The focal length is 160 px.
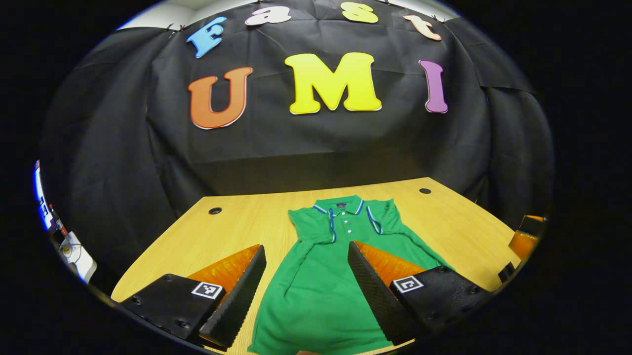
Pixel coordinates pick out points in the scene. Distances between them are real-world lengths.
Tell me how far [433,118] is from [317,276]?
2.685 feet

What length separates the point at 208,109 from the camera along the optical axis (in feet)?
1.590

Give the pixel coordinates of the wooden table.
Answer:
(459, 227)

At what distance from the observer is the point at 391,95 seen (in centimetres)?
51.0

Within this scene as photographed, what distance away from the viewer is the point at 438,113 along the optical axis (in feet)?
1.671

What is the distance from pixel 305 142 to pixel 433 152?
0.606 m

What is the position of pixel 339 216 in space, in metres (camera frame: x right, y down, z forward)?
(0.076, 0.130, 0.475)

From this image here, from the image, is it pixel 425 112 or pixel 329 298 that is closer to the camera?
pixel 329 298

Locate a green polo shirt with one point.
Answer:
(320,290)

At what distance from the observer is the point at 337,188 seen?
67.2 cm

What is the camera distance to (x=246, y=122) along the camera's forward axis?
1.698 feet

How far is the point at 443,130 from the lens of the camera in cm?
54.5

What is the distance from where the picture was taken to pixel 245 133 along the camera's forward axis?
53.4 cm

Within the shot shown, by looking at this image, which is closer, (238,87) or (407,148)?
(238,87)

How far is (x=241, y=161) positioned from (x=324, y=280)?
55.1cm

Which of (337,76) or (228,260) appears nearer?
(228,260)

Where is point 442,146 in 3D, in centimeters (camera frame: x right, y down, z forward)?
(63.0, -18.9, 57.8)

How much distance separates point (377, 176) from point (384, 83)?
1.512 ft

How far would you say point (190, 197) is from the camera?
0.619 meters
